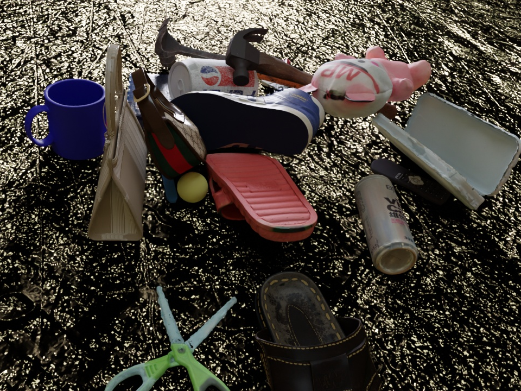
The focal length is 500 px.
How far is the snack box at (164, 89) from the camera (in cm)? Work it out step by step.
Edge pixels: (167, 74), (140, 124)
Actual size parallel to the image plane ≈ 9.4 cm
Size in pixels = √((167 − 140)² + (124 − 74)²) = 57 px
Depth = focal length × actual size / size in pixels = 500 × 9.4 / 57 = 82.5 cm
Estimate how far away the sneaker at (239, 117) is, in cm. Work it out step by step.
Edge pixels: (188, 118), (325, 113)
Actual size parallel to the image plane ≈ 20.5 cm
Size in pixels = √((325 − 188)² + (118 − 113)²) = 137 px
Depth = focal length × actual size / size in pixels = 500 × 20.5 / 137 = 74.8 cm
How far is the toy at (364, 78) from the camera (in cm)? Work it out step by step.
Edge pixels: (301, 87), (424, 84)
Actual size parallel to the image plane ≈ 19.8 cm
Size in pixels = √((424 − 301)² + (87 − 84)²) = 123 px
Depth = focal length × actual size / size in pixels = 500 × 19.8 / 123 = 80.5 cm
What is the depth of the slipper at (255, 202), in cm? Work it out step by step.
Edge pixels: (206, 163), (317, 220)
Actual size parallel to the image plane ≈ 15.9 cm
Size in pixels = √((317 − 206)² + (220 − 163)²) = 125 px
Depth = focal length × actual size / size in pixels = 500 × 15.9 / 125 = 63.6 cm
